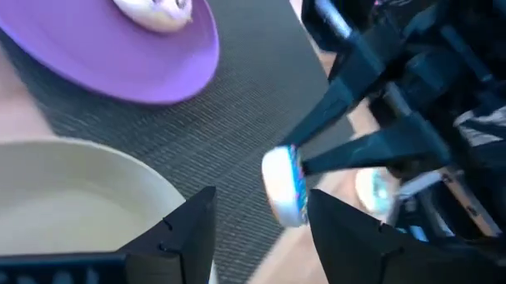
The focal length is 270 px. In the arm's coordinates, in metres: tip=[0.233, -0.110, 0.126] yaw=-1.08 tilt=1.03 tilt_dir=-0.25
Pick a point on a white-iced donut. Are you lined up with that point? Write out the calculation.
White-iced donut: pixel (162, 16)
Going straight down, the gripper lands at: (125, 219)
Gap right in the picture ≈ 0.000 m
Gap up in the picture ≈ 0.172 m
Picture right, in the arm's axes = (cos(yaw), sin(yaw)) = (cos(-1.08), sin(-1.08)) = (0.471, -0.882)
Picture up, in the arm's axes = (-sin(yaw), cos(yaw)) = (0.882, 0.471)
Move = gap right * picture right + gap up * picture up = 0.000 * (0.471, -0.882) + 0.172 * (0.882, 0.471) = (0.152, 0.081) m
Goal = tip + move = (0.233, -0.110) + (0.152, 0.081) = (0.385, -0.029) m
Length of the move = sqrt(0.152^2 + 0.081^2) = 0.172 m
Lined up (within 0.02 m)? 0.172 >= 0.02, so no
